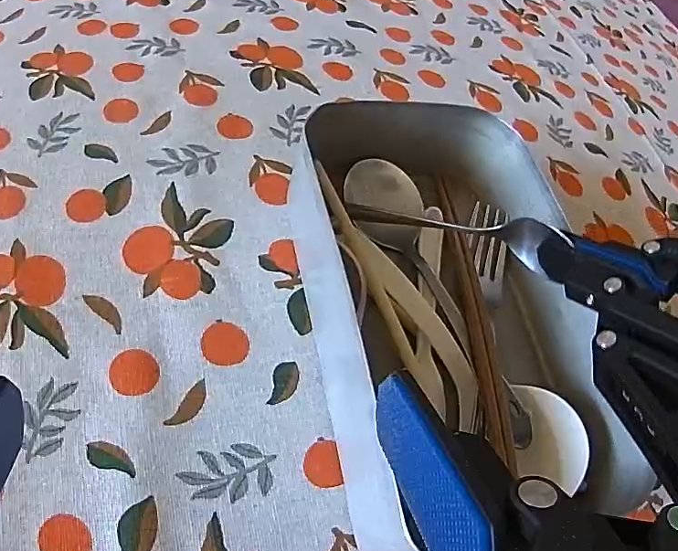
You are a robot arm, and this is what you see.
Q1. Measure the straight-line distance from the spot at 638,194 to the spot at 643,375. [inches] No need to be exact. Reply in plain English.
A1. I'd say 11 inches.

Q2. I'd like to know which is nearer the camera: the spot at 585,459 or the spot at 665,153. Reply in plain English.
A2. The spot at 585,459 is closer to the camera.

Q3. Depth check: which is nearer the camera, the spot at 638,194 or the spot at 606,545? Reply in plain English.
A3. The spot at 606,545.

